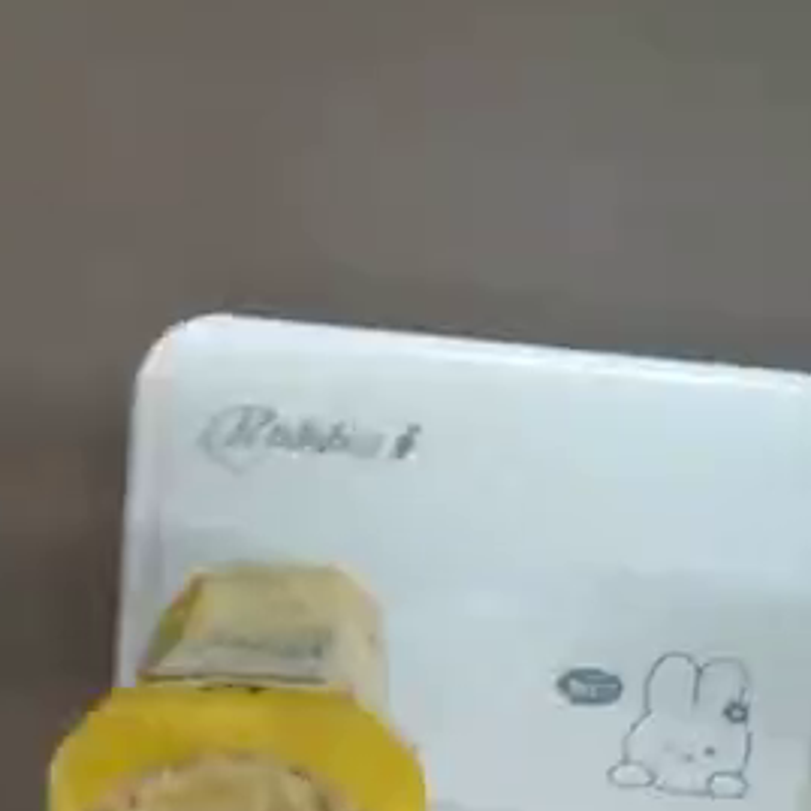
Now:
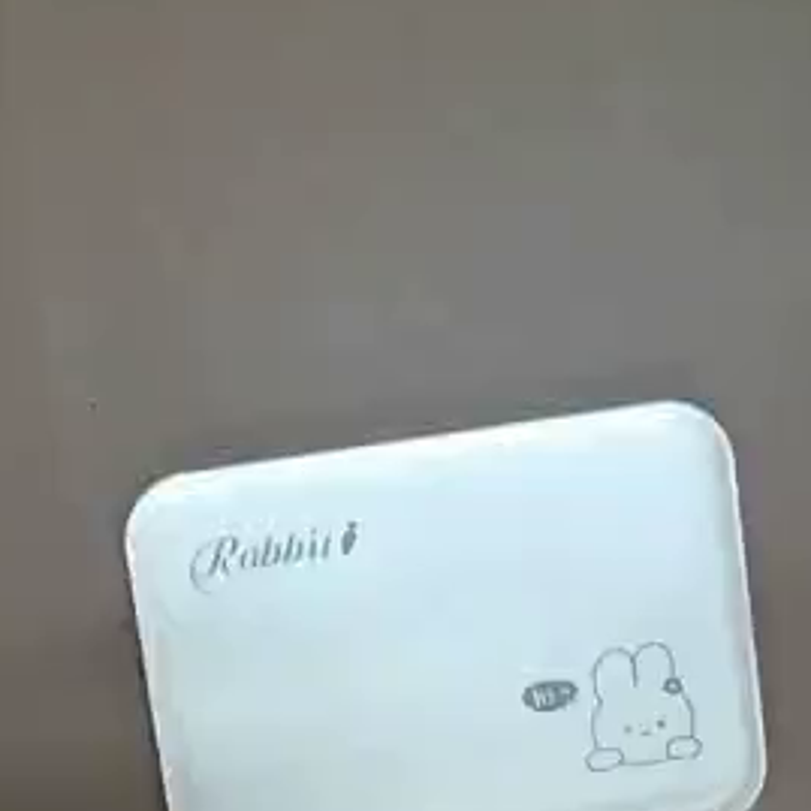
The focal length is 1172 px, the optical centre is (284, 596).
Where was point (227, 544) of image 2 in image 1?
[257, 414]
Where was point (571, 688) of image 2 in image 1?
[617, 686]
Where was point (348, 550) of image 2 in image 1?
[401, 456]
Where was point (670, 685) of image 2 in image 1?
[733, 712]
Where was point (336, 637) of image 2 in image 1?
[359, 558]
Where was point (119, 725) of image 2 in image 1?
[83, 593]
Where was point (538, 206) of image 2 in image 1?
[753, 89]
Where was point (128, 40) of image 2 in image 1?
out of view
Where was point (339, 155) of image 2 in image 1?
out of view
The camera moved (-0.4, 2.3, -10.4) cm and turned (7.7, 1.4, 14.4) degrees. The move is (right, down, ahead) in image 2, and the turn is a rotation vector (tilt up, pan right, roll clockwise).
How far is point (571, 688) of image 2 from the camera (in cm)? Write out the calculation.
Match in image 1: (617, 686)
Lens distortion: small
With the camera's turn undone = (617, 686) rotated by (-7.7, -1.4, -14.4) degrees = (623, 761)
Shift in y = 761 - 688 = 73 px
Pixels from centre = 761 - 596 = 165 px
Depth = (focal length × move down - pixels from centre × move ahead) / shift = (1172 × 2.3 - 165 × (-10.4)) / 73 = (2695.6 - (-1716)) / 73 = 4411.6 / 73 = 60.4 cm
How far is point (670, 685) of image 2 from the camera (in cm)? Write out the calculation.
Match in image 1: (733, 712)
Lens distortion: small
With the camera's turn undone = (733, 712) rotated by (-7.7, -1.4, -14.4) degrees = (742, 757)
Shift in x = 742 - 670 = 72 px
Pixels from centre = 742 - 284 = 458 px
Depth = (focal length × move right - pixels from centre × move ahead) / shift = (1172 × (-0.4) - 458 × (-10.4)) / 72 = (-468.8 - (-4763.2)) / 72 = 4294.4 / 72 = 59.6 cm
